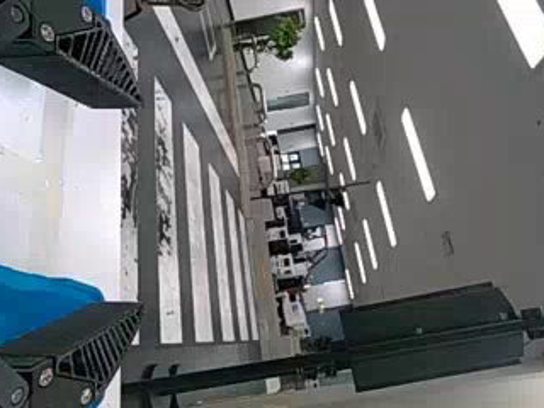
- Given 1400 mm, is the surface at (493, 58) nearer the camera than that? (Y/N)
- N
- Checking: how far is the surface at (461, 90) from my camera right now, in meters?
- I'd estimate 3.339 m.
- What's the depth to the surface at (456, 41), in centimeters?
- Roughly 328.5 cm from the viewpoint.
